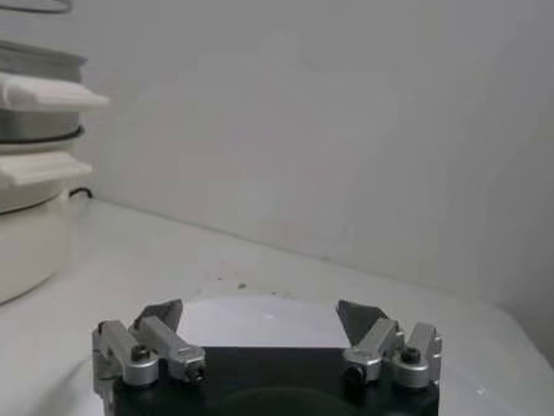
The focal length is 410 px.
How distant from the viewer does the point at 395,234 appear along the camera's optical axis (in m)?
0.592

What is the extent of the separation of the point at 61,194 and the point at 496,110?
0.514 m

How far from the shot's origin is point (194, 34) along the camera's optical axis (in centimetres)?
59.3

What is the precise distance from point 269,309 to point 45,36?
0.579 m

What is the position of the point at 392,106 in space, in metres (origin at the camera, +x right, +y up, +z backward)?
(0.150, 0.133, -0.557)

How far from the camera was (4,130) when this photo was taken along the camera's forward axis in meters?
0.290

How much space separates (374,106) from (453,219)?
185 millimetres

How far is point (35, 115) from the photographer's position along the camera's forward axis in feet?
1.037

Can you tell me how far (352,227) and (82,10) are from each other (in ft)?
1.734

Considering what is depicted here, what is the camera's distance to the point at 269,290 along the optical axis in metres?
0.486

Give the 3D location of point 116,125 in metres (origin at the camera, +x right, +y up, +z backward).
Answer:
(-0.258, 0.133, -0.643)

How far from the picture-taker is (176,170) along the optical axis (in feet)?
2.094

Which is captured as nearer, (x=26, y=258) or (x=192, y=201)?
(x=26, y=258)

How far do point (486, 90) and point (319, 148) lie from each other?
21.5 centimetres

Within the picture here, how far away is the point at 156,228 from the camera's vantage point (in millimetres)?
597

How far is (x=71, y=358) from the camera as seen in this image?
303mm

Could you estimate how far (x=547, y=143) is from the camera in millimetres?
529

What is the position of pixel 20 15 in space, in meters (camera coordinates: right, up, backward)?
(-0.418, 0.314, -0.640)

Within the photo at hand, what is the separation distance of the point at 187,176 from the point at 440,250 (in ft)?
1.254

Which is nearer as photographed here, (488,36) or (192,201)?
(488,36)

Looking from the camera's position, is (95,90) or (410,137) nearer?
(410,137)

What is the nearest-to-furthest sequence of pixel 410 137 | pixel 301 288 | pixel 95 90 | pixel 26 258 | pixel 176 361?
pixel 176 361 < pixel 26 258 < pixel 301 288 < pixel 410 137 < pixel 95 90

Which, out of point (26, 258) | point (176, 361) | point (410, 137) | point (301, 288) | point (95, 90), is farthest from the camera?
point (95, 90)
